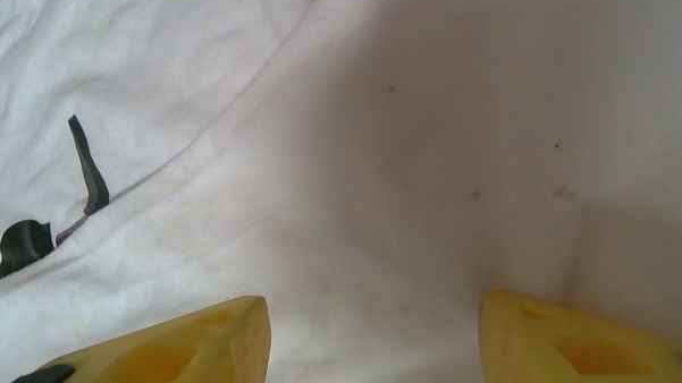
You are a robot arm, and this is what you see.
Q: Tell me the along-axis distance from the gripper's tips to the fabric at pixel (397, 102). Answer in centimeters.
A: 3.6
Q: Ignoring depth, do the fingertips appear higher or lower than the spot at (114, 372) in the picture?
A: higher
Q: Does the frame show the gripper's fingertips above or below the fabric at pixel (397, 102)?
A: below
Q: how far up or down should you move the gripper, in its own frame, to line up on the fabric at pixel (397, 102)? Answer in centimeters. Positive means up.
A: 3.4
